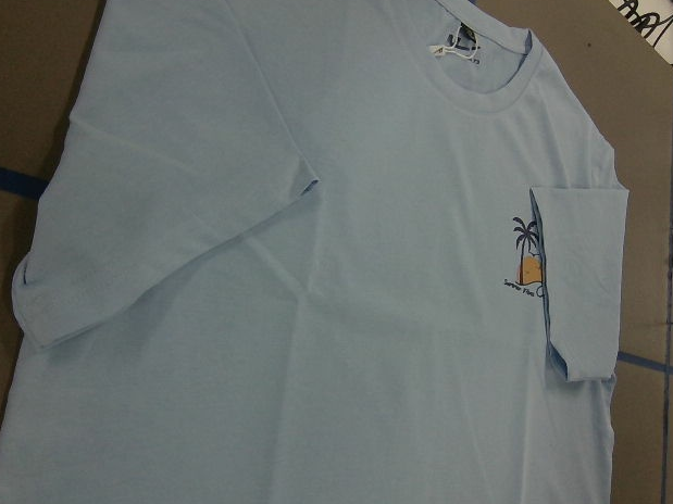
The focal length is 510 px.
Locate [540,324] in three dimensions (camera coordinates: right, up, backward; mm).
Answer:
(185, -65, -456)

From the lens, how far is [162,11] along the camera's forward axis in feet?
0.911

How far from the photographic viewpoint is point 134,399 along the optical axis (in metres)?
0.251

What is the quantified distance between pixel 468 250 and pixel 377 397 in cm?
14.2

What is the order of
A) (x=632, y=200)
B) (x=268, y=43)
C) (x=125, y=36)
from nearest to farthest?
(x=125, y=36) → (x=268, y=43) → (x=632, y=200)

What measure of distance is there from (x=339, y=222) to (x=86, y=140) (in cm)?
15.5

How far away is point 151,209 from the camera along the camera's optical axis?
10.31 inches

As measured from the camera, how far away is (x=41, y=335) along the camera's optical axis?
226 mm

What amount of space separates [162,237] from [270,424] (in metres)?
0.123

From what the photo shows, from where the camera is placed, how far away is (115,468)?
0.799ft

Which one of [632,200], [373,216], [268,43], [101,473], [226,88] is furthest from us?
[632,200]

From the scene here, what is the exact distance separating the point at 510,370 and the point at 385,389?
13.8cm

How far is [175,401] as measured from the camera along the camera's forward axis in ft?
0.862

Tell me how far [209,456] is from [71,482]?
66 millimetres

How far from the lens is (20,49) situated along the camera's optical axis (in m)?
0.237

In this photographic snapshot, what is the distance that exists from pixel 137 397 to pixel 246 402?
0.196ft

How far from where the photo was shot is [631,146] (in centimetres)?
58.9

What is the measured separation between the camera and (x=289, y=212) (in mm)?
312

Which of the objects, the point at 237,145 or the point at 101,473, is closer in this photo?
the point at 101,473

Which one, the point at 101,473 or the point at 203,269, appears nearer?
the point at 101,473

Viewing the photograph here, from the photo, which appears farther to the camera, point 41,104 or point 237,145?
point 237,145

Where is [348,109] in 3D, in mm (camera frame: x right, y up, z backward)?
(8, 98, -346)

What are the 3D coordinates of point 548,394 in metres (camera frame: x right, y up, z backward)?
(0.190, -0.129, -0.452)
